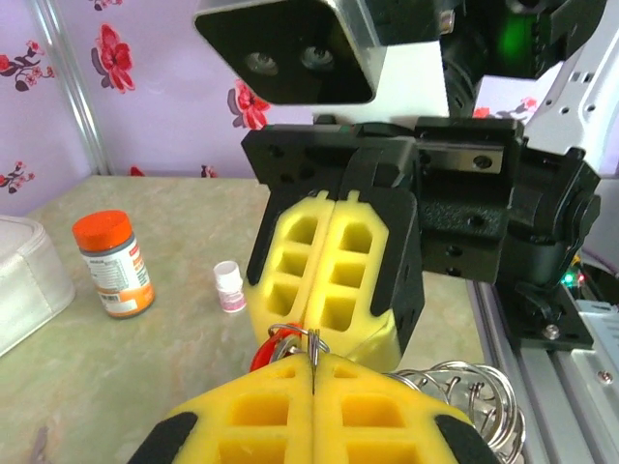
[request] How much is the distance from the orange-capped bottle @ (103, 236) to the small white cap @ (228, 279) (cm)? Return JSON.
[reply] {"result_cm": 12.6}
